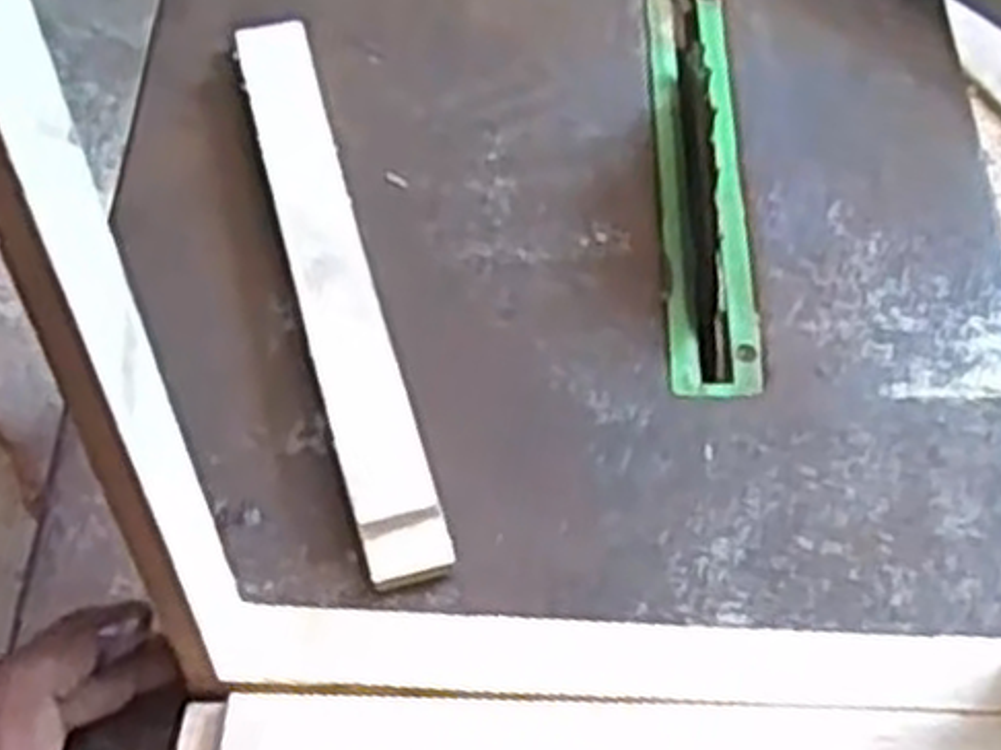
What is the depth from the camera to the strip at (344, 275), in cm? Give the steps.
Edges: (261, 26), (416, 585)
True size across the view ≈ 20.6 cm
Apparent size = √((416 - 261)² + (585 - 26)²) = 580 px
Focal length ≈ 1490 px
Depth = focal length · true size / apparent size = 1490 · 20.6 / 580 = 52.9 cm
